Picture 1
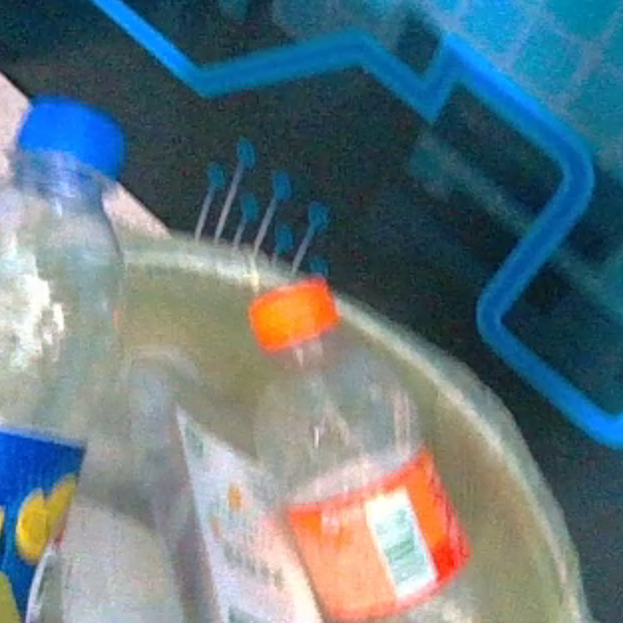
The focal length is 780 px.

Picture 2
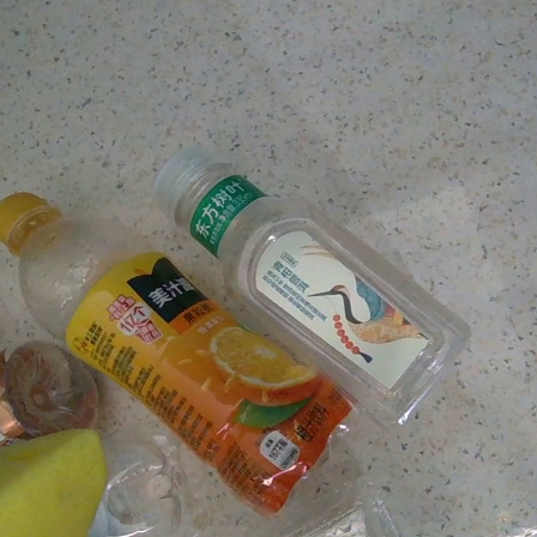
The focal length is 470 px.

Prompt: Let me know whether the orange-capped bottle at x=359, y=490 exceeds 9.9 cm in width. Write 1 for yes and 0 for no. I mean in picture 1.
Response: 0

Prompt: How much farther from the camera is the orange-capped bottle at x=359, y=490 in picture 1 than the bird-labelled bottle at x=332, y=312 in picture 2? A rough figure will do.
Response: 6 cm

